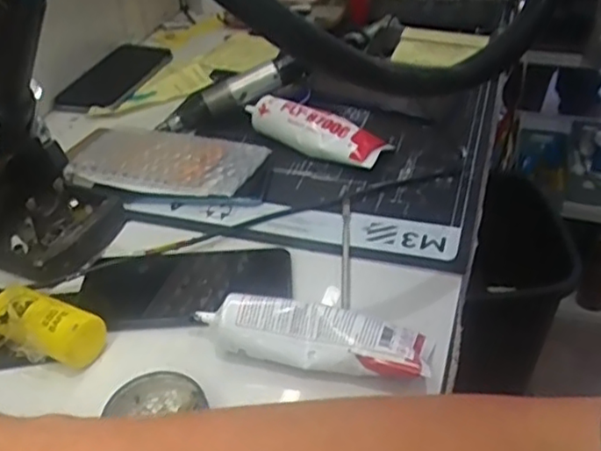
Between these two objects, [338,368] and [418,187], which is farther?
[418,187]

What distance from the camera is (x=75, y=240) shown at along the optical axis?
20.27 inches

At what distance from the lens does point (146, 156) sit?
611 mm

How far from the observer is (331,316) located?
1.389ft

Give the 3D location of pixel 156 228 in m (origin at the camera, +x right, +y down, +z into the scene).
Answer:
(-0.126, 0.003, 0.565)

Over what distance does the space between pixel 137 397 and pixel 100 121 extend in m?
0.406

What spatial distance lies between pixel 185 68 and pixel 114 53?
0.131 metres

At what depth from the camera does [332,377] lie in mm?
417

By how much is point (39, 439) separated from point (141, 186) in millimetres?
309

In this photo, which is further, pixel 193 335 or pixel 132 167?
pixel 132 167

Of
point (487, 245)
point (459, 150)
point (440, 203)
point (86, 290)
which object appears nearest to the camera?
point (86, 290)

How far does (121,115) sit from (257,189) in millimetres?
233

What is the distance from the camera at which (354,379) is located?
1.355ft

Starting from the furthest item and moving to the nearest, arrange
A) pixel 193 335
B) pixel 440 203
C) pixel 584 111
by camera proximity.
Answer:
pixel 584 111 → pixel 440 203 → pixel 193 335

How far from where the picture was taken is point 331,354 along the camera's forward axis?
0.410 meters

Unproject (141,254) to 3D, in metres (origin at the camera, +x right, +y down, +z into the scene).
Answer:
(-0.127, 0.023, 0.514)

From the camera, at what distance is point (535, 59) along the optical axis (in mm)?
1486

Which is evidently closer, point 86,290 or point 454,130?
point 86,290

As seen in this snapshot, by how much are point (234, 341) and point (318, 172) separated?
23.7 cm

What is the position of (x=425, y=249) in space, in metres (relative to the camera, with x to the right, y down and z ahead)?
(0.101, 0.020, 0.521)

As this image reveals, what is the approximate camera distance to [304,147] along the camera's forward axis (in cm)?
64.2

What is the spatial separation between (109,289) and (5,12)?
0.214 m

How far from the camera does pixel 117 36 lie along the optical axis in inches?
34.64
